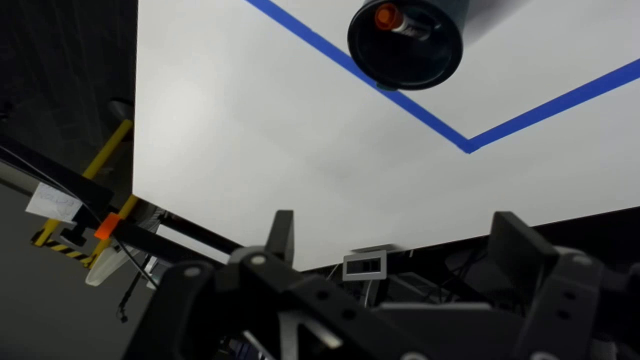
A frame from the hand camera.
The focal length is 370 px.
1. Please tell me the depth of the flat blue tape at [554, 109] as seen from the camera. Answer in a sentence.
That's 447 mm.
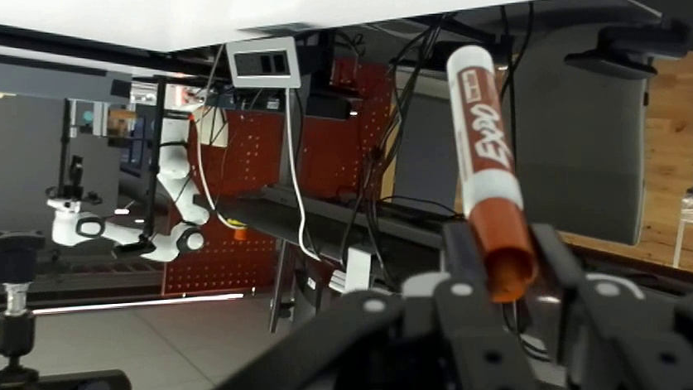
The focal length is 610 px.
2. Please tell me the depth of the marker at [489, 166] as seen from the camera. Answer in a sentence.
That's 176 mm.
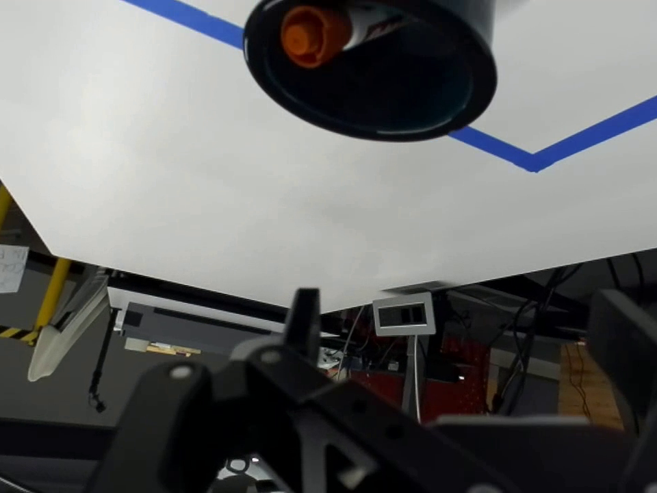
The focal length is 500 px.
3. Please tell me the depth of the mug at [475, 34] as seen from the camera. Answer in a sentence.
That's 173 mm.
